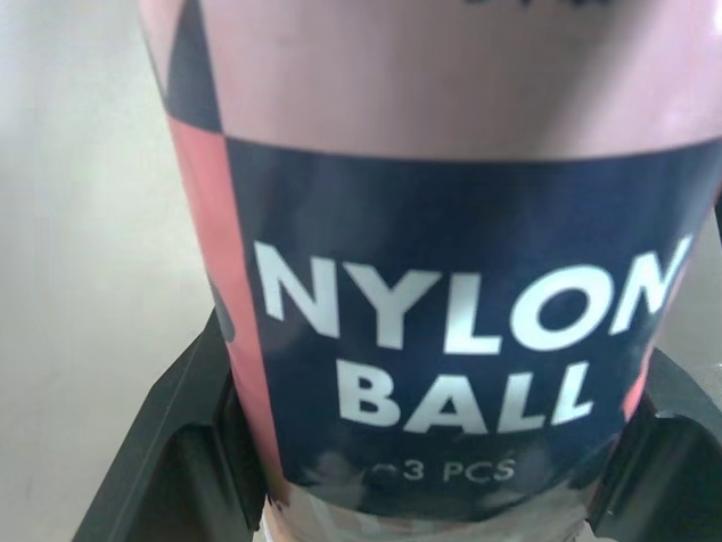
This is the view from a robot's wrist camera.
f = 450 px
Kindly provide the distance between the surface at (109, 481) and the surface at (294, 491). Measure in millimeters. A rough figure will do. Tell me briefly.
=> Straight line: 23 mm.
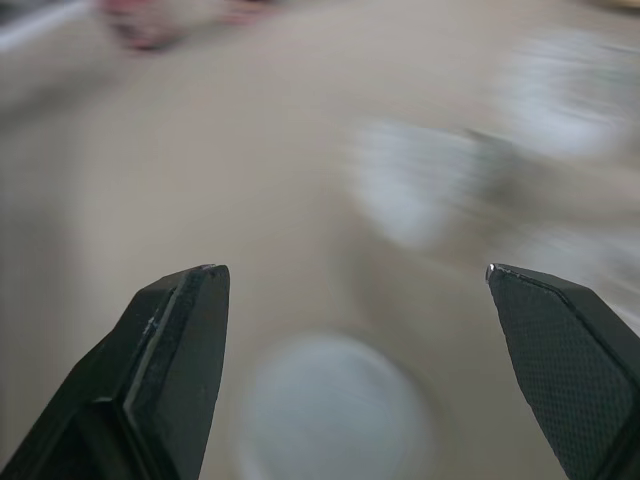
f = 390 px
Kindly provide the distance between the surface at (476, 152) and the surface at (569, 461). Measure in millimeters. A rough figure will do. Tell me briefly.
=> Straight line: 160 mm.
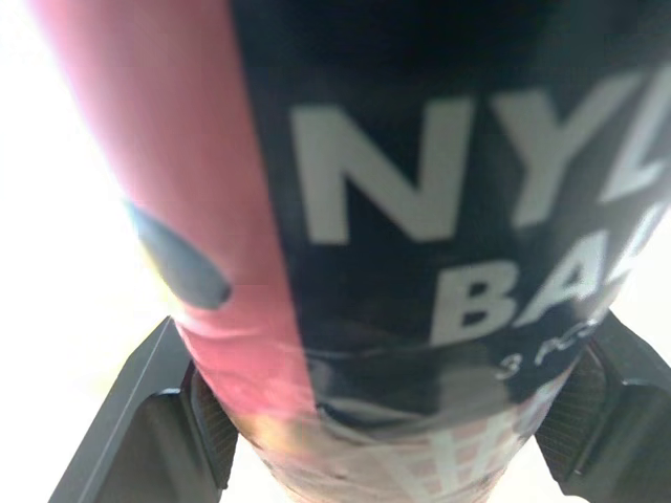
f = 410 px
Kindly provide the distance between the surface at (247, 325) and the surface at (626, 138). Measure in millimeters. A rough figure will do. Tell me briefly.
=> Straight line: 61 mm.
